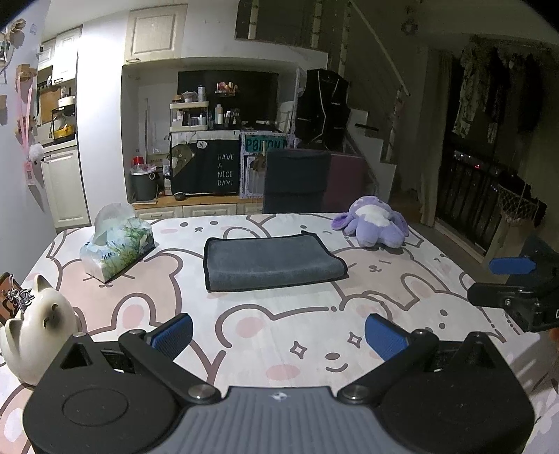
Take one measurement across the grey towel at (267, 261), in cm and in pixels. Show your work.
Actual size ≈ 31.0 cm
Endpoints: (203, 266), (336, 256)
Apparent size = √((336 - 203)² + (266 - 256)²) = 133 px
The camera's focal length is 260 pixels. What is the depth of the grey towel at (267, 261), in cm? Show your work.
Distance from the camera = focal length × actual size / apparent size = 260 × 31.0 / 133 = 60.6 cm
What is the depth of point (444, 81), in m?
2.139
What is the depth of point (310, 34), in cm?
162.7
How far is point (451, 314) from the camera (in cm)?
49.2
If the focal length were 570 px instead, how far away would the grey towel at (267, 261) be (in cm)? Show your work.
Distance from the camera = focal length × actual size / apparent size = 570 × 31.0 / 133 = 132.9 cm
